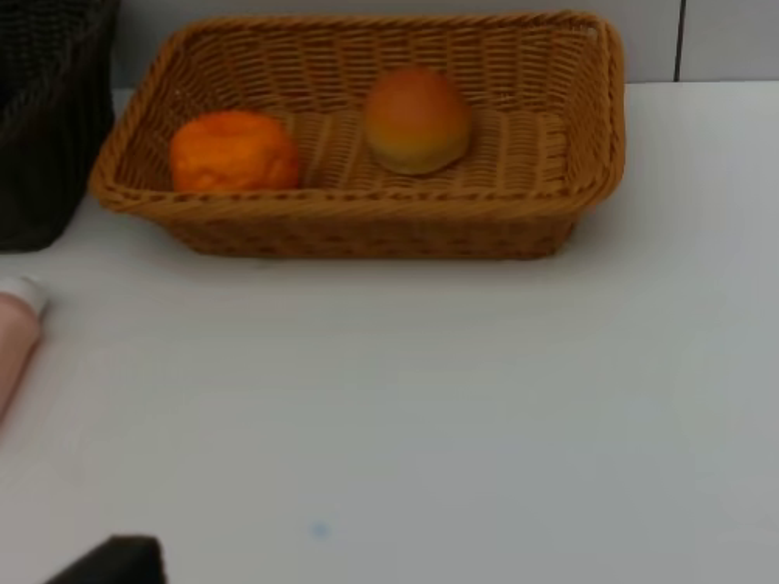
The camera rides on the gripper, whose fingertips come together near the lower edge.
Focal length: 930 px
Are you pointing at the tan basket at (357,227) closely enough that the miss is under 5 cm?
nope
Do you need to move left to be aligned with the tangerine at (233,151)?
yep
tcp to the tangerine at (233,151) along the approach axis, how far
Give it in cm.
Looks like 41.7 cm.
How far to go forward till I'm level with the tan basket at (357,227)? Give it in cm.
Approximately 39.7 cm.
